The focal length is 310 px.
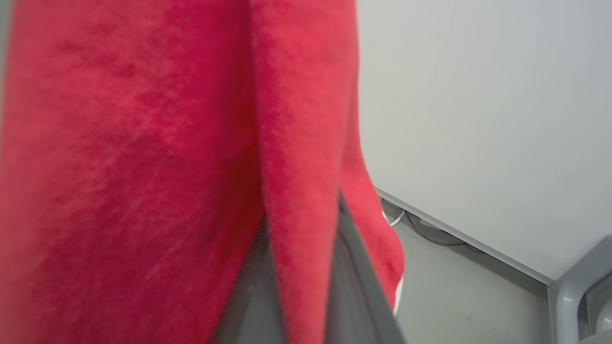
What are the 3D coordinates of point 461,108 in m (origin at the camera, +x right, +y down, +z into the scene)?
(0.283, -0.115, 0.546)

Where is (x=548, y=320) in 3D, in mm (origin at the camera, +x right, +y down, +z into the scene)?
(506, 312, 635)

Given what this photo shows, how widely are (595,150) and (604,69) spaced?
0.429 feet

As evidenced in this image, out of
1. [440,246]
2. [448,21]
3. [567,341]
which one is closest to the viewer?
[448,21]

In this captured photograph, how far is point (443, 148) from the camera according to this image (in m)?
0.603

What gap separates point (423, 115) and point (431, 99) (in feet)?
0.122

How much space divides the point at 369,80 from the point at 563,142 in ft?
1.147

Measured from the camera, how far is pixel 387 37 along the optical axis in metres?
0.551

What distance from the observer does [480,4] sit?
1.472 feet

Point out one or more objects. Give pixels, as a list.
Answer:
- clothing [149, 145]

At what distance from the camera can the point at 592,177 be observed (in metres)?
0.487

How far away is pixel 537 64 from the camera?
0.450 meters

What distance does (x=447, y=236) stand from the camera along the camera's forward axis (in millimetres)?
758

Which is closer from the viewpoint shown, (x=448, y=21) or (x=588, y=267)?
(x=448, y=21)

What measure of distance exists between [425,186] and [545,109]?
0.267m

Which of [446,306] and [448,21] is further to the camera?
[446,306]

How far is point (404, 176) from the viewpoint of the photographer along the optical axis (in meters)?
0.684

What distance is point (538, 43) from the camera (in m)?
0.435
